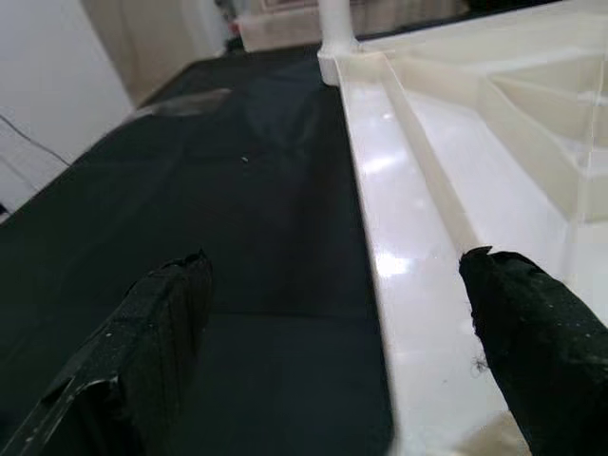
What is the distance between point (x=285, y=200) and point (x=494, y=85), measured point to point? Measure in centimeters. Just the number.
20.1
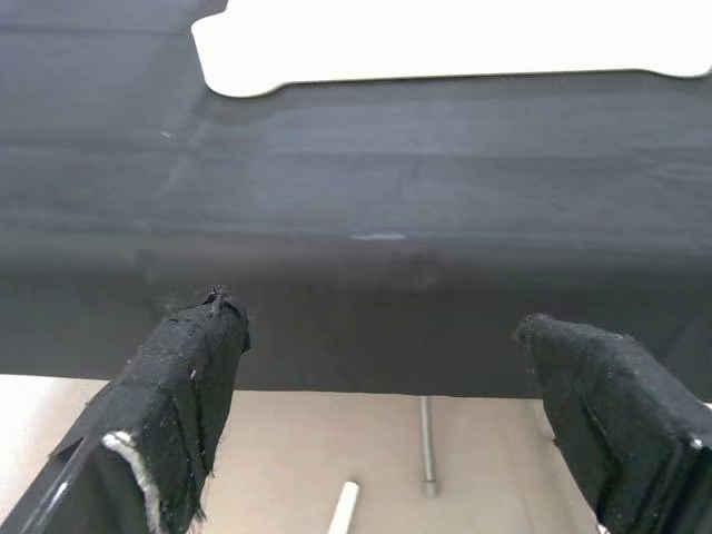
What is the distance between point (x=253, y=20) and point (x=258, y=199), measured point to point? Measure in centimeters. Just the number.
13.3
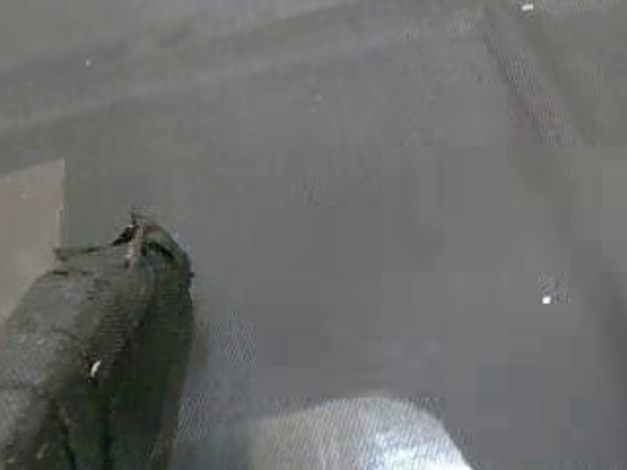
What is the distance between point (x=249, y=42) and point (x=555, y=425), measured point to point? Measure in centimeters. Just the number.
8.7
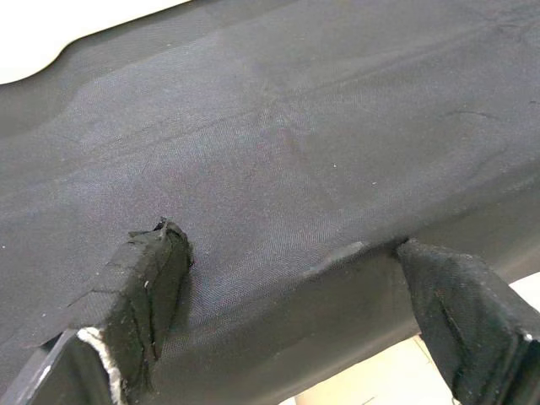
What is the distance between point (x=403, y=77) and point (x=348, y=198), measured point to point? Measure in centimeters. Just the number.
6.9
